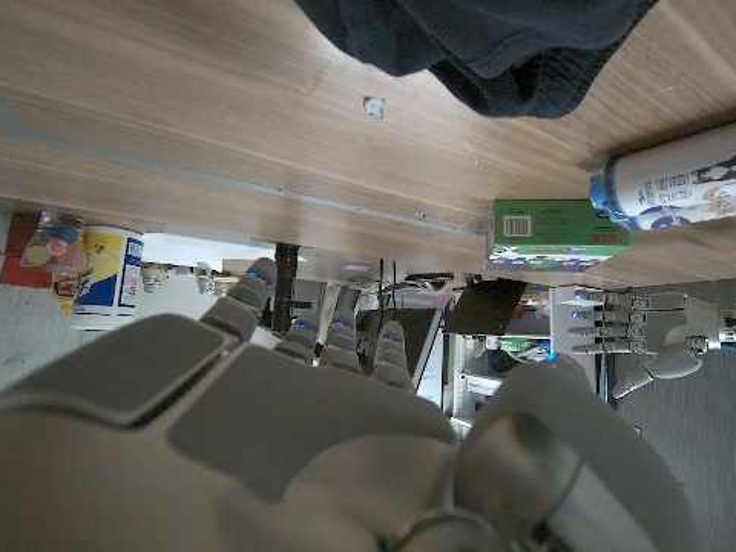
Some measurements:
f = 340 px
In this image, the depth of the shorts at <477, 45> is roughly 0.136 m.
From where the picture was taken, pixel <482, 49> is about 0.139 m away.
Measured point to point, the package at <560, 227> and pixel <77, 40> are 0.441 m apart.
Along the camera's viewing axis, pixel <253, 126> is 0.308 m out.
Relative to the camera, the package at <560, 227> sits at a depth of 0.384 m.
